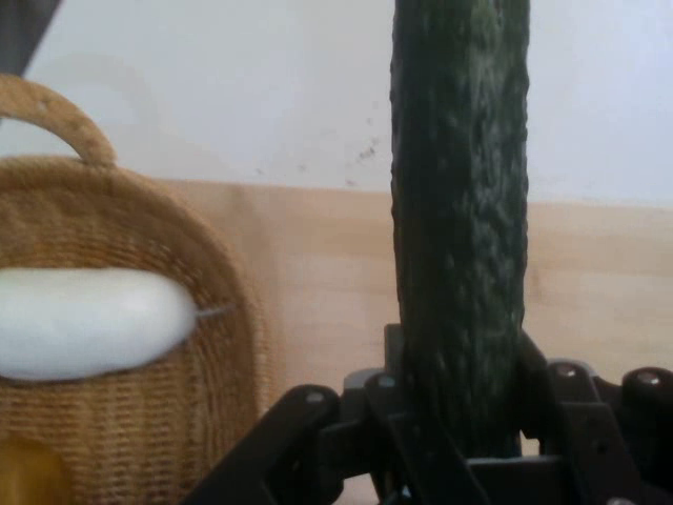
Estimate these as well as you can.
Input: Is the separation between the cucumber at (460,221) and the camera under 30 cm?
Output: yes
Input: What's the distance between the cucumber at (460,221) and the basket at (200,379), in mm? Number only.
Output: 261
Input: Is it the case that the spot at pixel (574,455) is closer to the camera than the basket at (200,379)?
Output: yes
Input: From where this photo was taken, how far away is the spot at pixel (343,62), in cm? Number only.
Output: 45.4
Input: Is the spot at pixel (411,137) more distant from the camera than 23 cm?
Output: no
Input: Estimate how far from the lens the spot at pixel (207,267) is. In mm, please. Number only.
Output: 345
